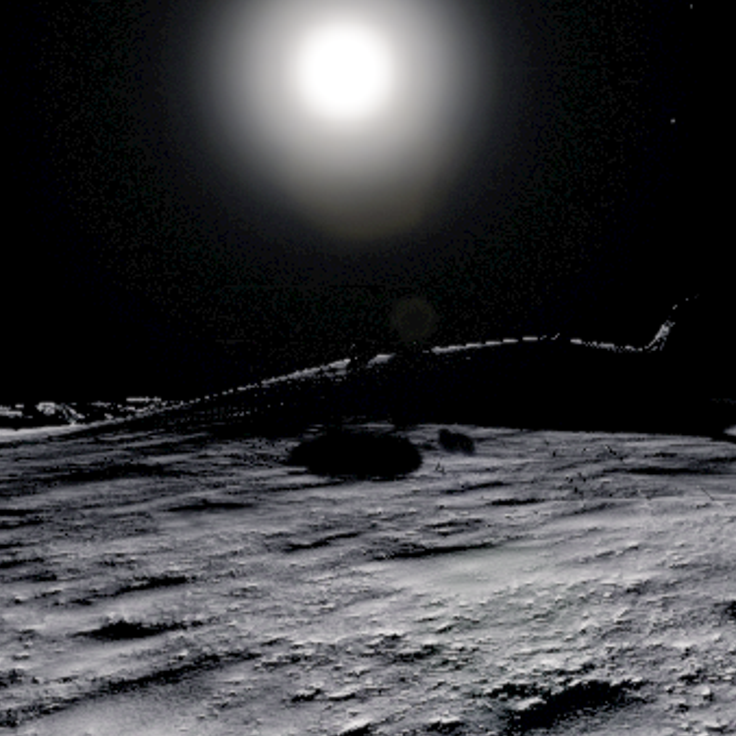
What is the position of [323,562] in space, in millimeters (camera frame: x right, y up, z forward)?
(-352, -1690, 5945)

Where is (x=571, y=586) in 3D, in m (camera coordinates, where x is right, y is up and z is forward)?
(1.27, -1.37, 4.15)

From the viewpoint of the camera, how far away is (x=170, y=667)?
3.98 m

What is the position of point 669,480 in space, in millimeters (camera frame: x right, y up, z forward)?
(3580, -1362, 7876)

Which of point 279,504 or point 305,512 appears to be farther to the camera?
point 279,504

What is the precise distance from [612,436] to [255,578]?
297 inches

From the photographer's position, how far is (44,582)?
6.35m

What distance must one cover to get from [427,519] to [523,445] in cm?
450

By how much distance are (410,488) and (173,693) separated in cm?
535

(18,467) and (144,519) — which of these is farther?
(18,467)

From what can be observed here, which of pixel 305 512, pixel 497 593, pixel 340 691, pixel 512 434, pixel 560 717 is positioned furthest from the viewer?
pixel 512 434

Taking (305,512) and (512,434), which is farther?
(512,434)

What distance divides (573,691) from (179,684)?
205 centimetres

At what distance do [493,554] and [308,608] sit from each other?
1.53 metres

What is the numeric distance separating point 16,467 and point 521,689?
13.3 m

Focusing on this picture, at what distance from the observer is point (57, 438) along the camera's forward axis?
1908cm

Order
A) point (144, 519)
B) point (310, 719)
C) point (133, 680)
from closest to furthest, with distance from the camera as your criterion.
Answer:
point (310, 719) → point (133, 680) → point (144, 519)

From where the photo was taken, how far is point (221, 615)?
4.92m

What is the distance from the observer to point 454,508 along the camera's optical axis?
7468mm

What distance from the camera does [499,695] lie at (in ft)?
9.43

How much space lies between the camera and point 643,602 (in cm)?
367

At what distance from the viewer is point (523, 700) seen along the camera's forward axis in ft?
9.17

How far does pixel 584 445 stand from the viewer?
35.0ft
